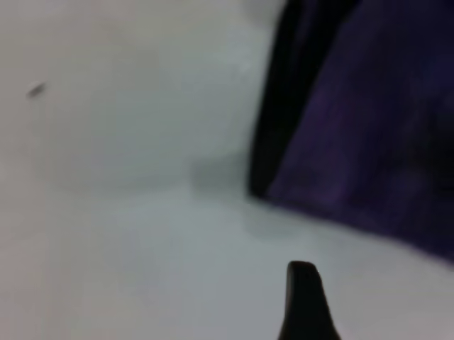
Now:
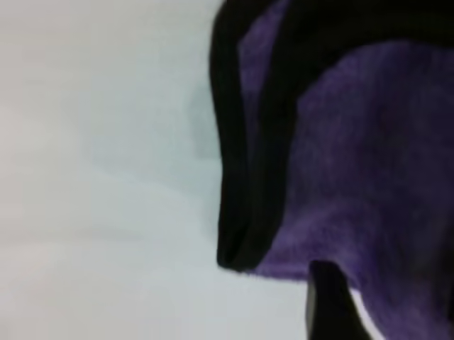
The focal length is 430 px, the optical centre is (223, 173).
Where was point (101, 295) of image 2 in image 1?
[175, 275]
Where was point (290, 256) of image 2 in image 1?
[369, 183]
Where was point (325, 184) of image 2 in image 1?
[396, 118]
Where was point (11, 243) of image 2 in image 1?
[111, 210]
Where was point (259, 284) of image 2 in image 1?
[324, 251]
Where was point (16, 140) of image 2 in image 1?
[158, 97]
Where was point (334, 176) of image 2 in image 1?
[402, 111]
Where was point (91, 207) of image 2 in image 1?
[197, 165]
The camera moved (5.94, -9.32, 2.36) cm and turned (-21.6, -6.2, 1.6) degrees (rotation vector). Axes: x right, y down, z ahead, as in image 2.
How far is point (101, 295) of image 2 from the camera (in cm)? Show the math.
In image 1: (175, 275)
Lens distortion: small
Without the rotation = (175, 275) rotated by (21.6, 6.2, -1.6) degrees = (223, 111)
Shift in y = 111 - 295 = -184 px
Pixels from centre = 111 - 173 = -62 px
Depth = (focal length * move down - pixels from centre * move ahead) / shift = (430 * (-9.32) - (-62) * 2.36) / (-184) = (-4007.6 - (-146.32)) / (-184) = -3861.28 / (-184) = 21.0 cm
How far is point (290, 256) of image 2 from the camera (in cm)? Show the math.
In image 1: (369, 183)
Lens distortion: small
Without the rotation = (369, 183) rotated by (21.6, 6.2, -1.6) degrees = (434, 5)
Shift in y = 5 - 256 = -251 px
Pixels from centre = 5 - 173 = -168 px
Depth = (focal length * move down - pixels from centre * move ahead) / shift = (430 * (-9.32) - (-168) * 2.36) / (-251) = (-4007.6 - (-396.48)) / (-251) = -3611.12 / (-251) = 14.4 cm
